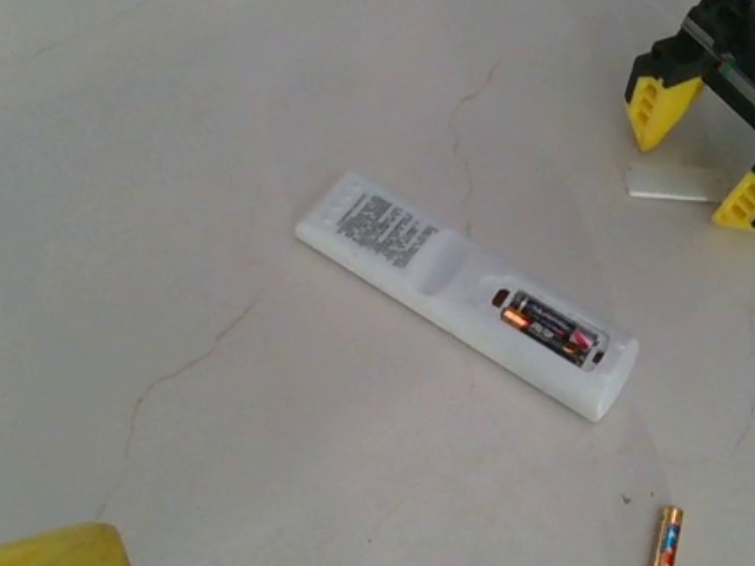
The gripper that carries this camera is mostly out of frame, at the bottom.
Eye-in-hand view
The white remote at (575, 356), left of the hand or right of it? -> Right
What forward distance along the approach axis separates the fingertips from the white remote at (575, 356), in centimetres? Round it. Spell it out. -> Twenty-two centimetres
